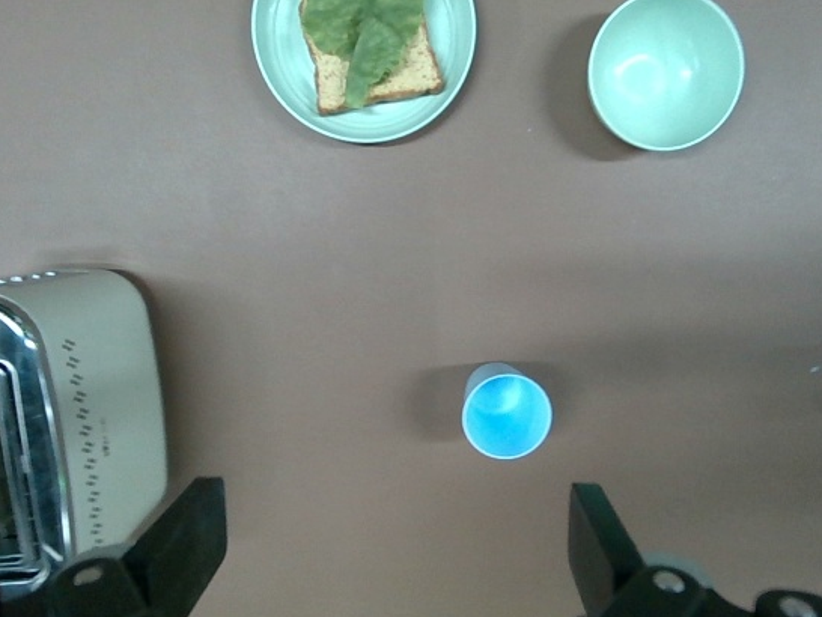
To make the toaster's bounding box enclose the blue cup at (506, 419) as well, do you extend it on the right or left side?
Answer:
right
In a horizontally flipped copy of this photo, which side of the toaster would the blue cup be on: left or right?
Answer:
left
